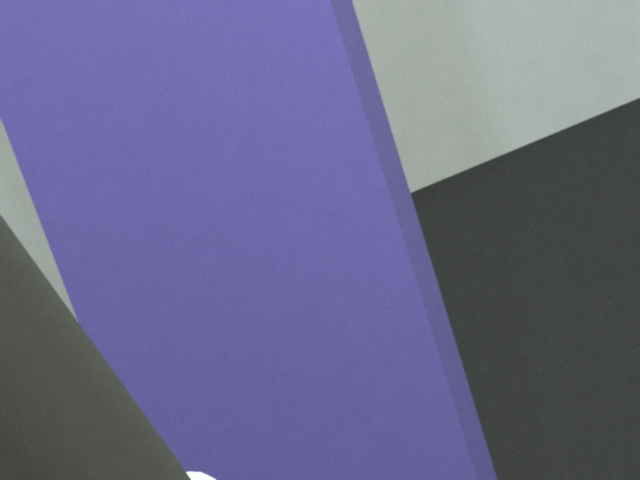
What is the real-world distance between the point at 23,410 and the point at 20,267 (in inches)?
1.43

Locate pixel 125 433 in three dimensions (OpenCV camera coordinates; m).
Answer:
(-0.051, 0.051, 0.585)

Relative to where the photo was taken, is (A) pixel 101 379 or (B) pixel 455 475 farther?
(B) pixel 455 475

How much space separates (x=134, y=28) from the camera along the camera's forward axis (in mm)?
1548

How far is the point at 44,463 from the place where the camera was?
574mm

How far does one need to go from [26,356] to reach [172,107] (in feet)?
3.327

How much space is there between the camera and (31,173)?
162.4cm

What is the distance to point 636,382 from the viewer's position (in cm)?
235.8

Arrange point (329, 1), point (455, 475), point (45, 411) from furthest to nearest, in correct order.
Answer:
point (455, 475) → point (329, 1) → point (45, 411)

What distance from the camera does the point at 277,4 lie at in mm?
1514

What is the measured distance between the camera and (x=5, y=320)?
1.836 ft

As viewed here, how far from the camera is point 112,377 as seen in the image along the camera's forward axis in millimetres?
588

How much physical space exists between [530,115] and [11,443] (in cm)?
246.2

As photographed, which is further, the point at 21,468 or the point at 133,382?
the point at 133,382

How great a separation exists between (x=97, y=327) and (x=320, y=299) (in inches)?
7.01

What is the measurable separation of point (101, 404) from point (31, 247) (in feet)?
7.467

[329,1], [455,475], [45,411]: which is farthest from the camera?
[455,475]

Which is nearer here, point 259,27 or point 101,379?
point 101,379

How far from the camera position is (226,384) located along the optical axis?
1.671m

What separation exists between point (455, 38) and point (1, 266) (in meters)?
2.396

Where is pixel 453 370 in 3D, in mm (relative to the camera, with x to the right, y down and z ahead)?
(98, 96, 1642)

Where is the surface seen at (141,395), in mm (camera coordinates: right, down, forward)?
(-135, 118, 1694)

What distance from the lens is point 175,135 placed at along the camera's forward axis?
158.0 centimetres
